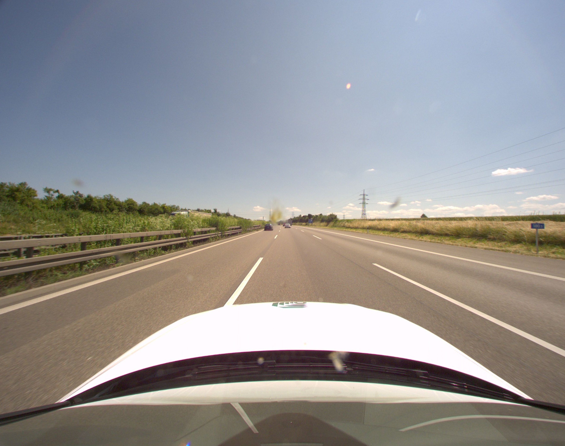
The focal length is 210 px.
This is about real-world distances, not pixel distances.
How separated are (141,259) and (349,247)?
10.5 meters

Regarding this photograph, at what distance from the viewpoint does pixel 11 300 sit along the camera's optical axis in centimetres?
413

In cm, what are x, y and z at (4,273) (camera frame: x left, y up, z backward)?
(595, -108, -447)

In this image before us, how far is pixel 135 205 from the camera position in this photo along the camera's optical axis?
147 feet

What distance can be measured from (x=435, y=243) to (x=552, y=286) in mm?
10671

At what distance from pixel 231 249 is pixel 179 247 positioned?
2887 millimetres

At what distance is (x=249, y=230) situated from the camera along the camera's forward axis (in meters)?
34.0

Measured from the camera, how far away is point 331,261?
26.7 ft

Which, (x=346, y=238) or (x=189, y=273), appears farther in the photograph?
(x=346, y=238)

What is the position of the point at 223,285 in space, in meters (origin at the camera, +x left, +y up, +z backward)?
(1.54, -1.54, -5.18)

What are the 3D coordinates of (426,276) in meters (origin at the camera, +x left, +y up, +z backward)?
(-3.84, -1.47, -5.79)

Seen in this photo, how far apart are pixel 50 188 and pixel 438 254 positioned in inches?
1814

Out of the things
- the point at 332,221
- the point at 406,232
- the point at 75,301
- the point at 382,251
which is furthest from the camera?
the point at 332,221

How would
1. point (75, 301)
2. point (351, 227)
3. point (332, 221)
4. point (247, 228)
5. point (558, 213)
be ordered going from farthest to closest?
1. point (332, 221)
2. point (351, 227)
3. point (247, 228)
4. point (558, 213)
5. point (75, 301)

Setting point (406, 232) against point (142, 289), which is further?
point (406, 232)

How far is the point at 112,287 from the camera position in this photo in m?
5.06

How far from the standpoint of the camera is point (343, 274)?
6.07 m

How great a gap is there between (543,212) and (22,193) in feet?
184

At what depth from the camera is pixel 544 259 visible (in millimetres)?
8322

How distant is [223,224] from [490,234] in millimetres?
20865

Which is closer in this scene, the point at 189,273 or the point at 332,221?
the point at 189,273

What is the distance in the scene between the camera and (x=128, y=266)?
7.30 meters

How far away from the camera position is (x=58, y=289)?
496cm
